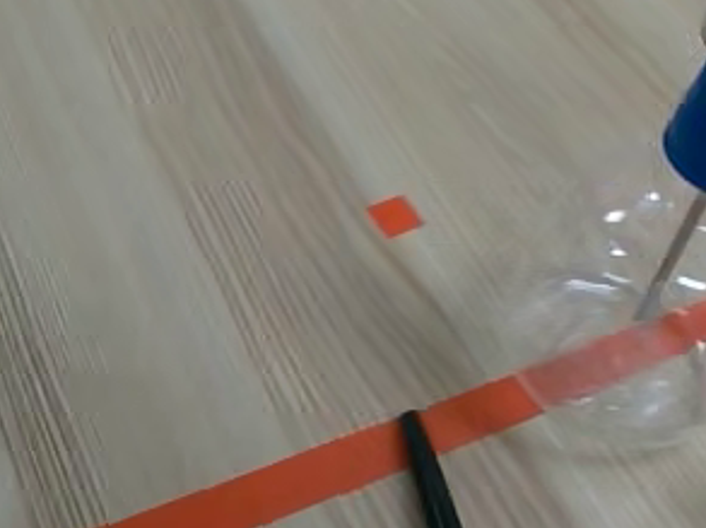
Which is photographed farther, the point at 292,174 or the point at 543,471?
the point at 292,174

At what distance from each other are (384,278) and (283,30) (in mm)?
169

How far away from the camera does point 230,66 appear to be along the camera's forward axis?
0.468 meters

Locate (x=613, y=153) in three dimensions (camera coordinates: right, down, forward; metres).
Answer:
(0.127, -0.054, 0.454)

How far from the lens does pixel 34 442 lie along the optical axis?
0.325 m

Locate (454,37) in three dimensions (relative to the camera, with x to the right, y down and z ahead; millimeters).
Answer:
(54, -120, 503)

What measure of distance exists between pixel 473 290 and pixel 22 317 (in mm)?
174

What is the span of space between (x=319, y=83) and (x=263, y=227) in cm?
10.1

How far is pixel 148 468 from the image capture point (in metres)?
0.322

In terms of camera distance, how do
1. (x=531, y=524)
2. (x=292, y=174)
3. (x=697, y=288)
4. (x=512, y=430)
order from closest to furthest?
1. (x=697, y=288)
2. (x=531, y=524)
3. (x=512, y=430)
4. (x=292, y=174)

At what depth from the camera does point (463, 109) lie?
464 millimetres

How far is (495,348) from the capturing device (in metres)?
0.369

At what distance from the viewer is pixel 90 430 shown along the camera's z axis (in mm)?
331

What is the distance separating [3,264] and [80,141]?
0.075 meters

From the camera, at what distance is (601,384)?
1.070 ft

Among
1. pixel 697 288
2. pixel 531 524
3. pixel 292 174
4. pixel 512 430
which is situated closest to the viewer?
pixel 697 288

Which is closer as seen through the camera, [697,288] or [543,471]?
[697,288]

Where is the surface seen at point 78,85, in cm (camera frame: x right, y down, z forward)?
(-12.5, -8.2, 44.7)

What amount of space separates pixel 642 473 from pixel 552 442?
3.5 centimetres

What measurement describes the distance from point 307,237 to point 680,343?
0.161m

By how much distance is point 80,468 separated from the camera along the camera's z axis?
0.320m

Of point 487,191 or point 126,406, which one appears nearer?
point 126,406

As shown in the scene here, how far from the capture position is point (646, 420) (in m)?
0.332
